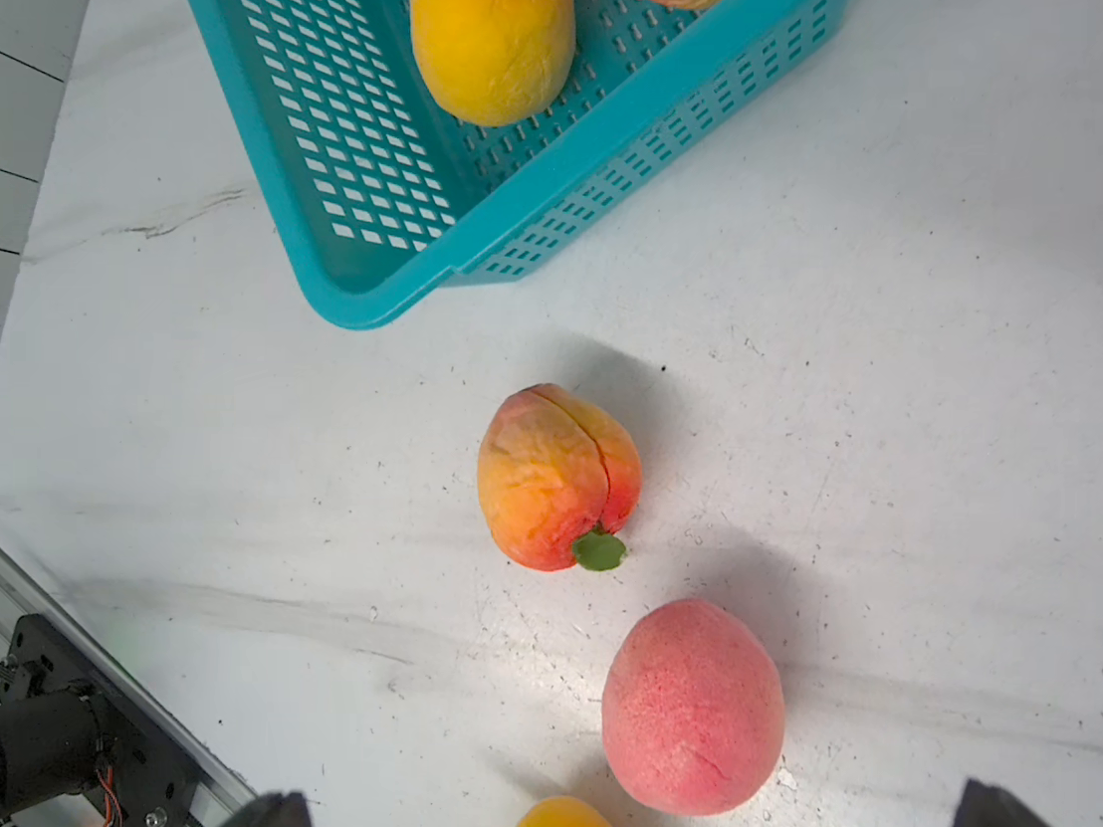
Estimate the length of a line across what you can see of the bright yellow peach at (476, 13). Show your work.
Physical size ≈ 6.9 cm
Opposite edges: (411, 19), (573, 5)
Size in the image = sqrt((573 - 411)^2 + (19 - 5)^2) = 163 px
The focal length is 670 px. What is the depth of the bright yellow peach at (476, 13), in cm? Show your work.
Depth = focal length * physical size / size in the image = 670 * 6.9 / 163 = 28.4 cm
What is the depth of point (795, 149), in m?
0.292
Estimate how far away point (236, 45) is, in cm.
28.0
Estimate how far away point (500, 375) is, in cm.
34.6
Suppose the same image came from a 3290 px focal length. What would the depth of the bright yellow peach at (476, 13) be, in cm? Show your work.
Depth = focal length * physical size / size in the image = 3290 * 6.9 / 163 = 139.3 cm
